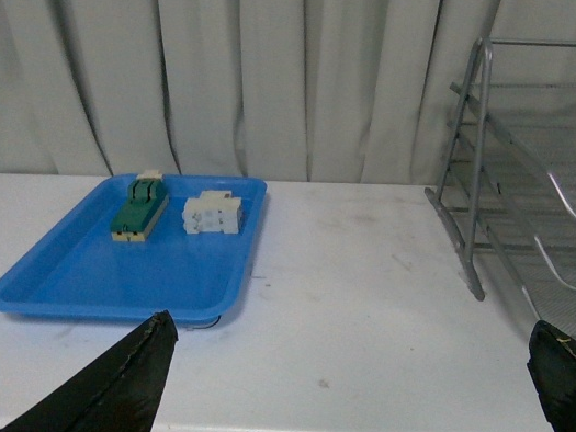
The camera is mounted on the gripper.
In camera coordinates, the spot at x=295, y=127 has a depth of seventy centimetres.
Along the camera's viewing axis, the spot at x=125, y=13 is sixty-two centimetres out.
The camera is separated from the spot at x=428, y=149 by seventy-one centimetres.
The depth gap between the spot at x=127, y=384 and the farther spot at x=219, y=137 is sixty-three centimetres.
The spot at x=461, y=375 appears at a camera distance of forty centimetres.
Seen from the camera, the spot at x=147, y=271 lies at a depth of fifty-five centimetres.
As the crow flies, the spot at x=127, y=384 to the spot at x=461, y=375 is forty centimetres.
